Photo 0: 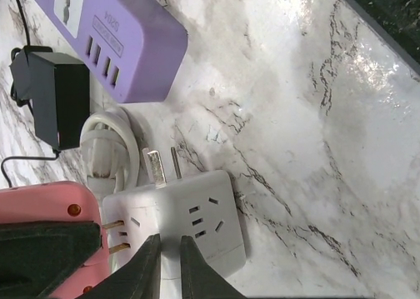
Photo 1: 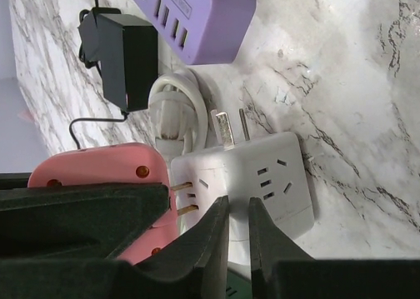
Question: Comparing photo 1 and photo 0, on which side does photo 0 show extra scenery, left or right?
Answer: right

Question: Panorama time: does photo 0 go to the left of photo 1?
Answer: no

